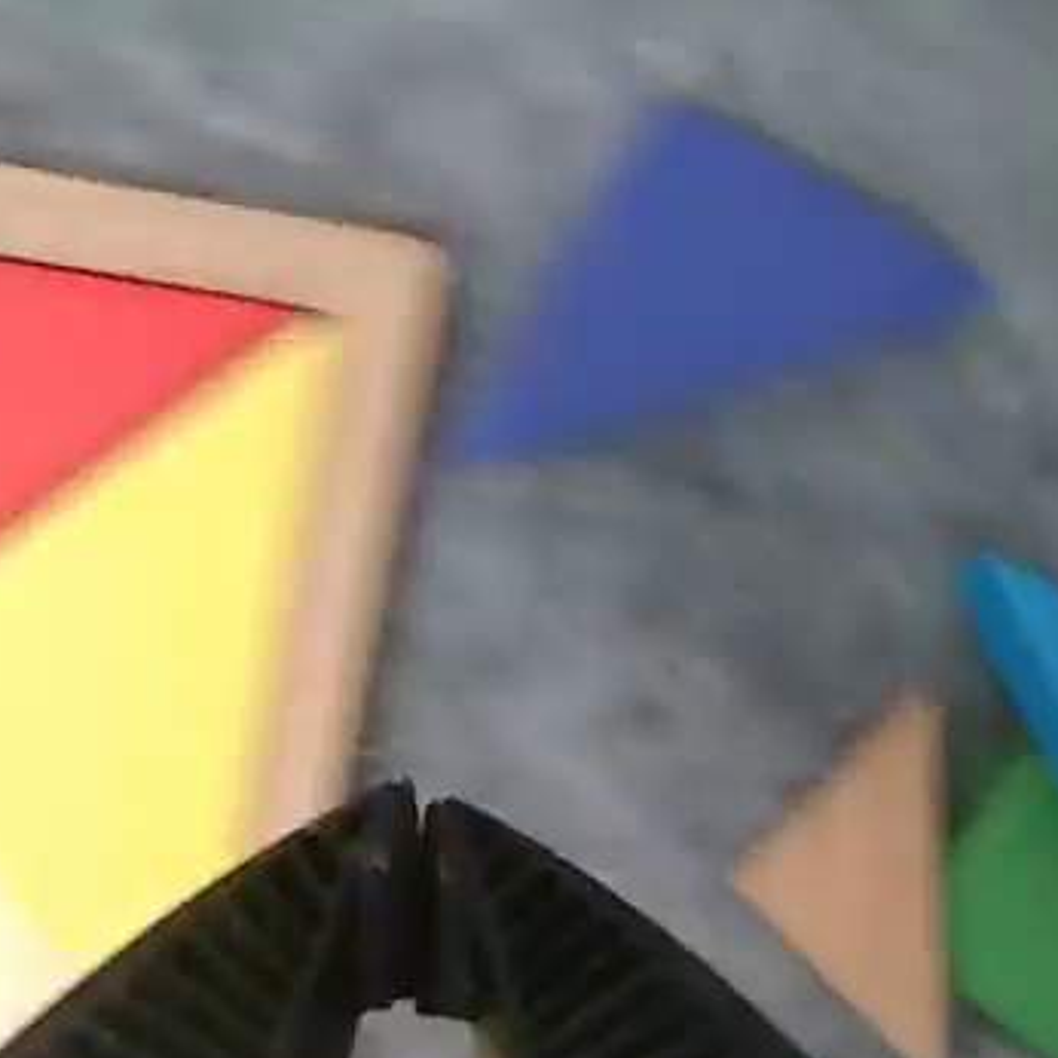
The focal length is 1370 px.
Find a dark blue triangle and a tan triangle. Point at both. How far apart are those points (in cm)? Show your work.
Dark blue triangle: at (704, 270), depth ≈ 15.3 cm
Tan triangle: at (873, 866), depth ≈ 16.8 cm
Difference across the image ≈ 7.2 cm
Depth difference = 16.8 − 15.3 = 1.5 cm
Straight-line distance = √(difference across the image² + depth difference²) = √(7.2² + 1.5²) = 7.4 cm
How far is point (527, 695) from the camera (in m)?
0.17
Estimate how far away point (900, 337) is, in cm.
16.5
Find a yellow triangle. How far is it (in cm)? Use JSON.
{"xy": [126, 683], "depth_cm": 15.8}
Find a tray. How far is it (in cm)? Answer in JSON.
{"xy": [392, 368], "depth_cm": 15.4}
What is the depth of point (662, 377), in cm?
15.5
